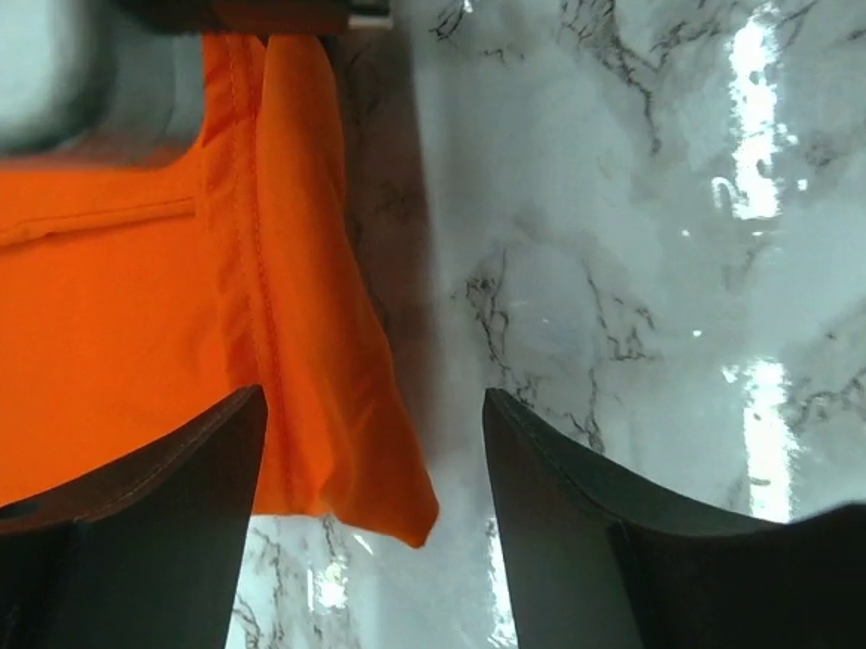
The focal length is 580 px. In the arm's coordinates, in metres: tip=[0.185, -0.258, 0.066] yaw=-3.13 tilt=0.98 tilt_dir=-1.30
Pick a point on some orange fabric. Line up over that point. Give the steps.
Orange fabric: pixel (94, 307)
Spot straight below the gripper: (387, 398)
Offset right in the picture ≈ -0.140 m
Offset up in the picture ≈ 0.033 m
Picture right, in the arm's axes = (cos(yaw), sin(yaw)) = (cos(-3.13), sin(-3.13)) = (-1.000, -0.012)
Picture up, in the arm's axes = (-sin(yaw), cos(yaw)) = (0.012, -1.000)
Move = offset right · picture right + offset up · picture up = -0.140 · (-1.000, -0.012) + 0.033 · (0.012, -1.000) = (0.140, -0.031) m
New position = tip + move = (0.185, -0.258) + (0.140, -0.031) = (0.325, -0.289) m
Distance to move = √(0.140² + (-0.031)²) = 0.143 m
Lined up to begin with (within 0.02 m)? 0.143 ≥ 0.02, so no
